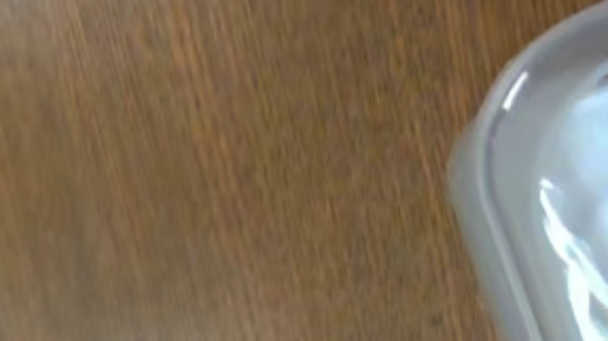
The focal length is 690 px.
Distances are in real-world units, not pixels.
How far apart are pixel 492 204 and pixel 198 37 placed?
93 millimetres

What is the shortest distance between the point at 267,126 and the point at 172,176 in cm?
3.1

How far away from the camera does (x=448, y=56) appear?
196mm

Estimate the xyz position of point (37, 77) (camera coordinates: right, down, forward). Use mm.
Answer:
(-79, -28, 198)

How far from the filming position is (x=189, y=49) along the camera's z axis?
0.197m

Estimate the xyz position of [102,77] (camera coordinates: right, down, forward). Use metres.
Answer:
(-0.059, -0.027, 0.197)

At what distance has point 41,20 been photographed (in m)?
0.197

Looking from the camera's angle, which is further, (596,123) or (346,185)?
(346,185)

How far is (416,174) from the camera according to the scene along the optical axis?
197 millimetres

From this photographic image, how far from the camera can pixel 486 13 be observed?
7.68 inches

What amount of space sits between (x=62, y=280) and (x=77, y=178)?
0.032m

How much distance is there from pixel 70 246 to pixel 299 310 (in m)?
0.071

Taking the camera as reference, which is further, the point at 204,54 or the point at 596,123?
the point at 204,54

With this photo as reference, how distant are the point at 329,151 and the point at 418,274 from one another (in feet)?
0.139

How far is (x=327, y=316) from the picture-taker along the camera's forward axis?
0.199 meters

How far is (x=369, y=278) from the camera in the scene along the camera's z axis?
0.651 ft

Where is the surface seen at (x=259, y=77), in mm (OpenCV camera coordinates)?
(-13, -26, 197)

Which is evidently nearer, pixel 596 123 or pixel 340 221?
pixel 596 123

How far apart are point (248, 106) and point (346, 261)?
0.170ft

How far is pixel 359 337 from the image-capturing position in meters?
0.199

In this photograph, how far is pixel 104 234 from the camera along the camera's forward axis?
199 mm
